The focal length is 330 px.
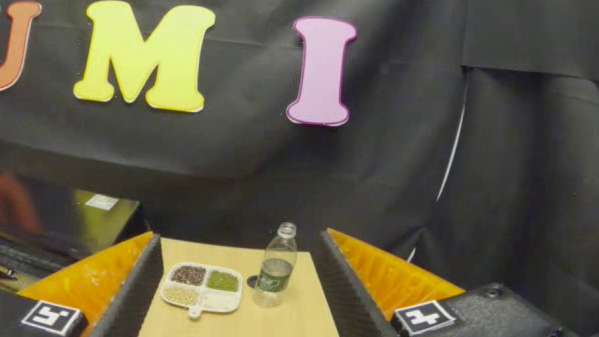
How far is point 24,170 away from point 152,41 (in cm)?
56.0

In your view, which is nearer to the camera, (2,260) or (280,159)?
(2,260)

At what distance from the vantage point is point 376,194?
86.7cm

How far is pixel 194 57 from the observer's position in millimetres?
674

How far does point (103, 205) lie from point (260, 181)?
1.282ft

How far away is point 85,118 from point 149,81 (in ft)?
0.66

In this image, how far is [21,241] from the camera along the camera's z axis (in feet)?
1.07

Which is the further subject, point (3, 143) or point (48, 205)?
point (3, 143)

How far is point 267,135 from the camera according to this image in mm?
759

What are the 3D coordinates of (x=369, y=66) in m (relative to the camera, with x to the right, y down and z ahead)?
(0.185, -0.278, 0.754)

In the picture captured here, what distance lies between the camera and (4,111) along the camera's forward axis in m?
0.58

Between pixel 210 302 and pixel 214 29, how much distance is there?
2.207 ft

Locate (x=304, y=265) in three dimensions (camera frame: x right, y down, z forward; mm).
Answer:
(21, 260, 727)

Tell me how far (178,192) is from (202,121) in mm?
216

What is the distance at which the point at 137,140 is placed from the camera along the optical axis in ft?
2.31

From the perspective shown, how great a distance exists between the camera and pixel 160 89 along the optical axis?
0.68 metres

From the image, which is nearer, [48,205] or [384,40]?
[48,205]

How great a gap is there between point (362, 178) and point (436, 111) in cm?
29.3

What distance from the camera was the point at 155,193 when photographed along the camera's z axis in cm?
75.3

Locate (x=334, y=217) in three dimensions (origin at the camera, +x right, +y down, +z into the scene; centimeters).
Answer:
(9.9, 15.3, 86.6)

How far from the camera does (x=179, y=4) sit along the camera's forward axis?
0.63 metres
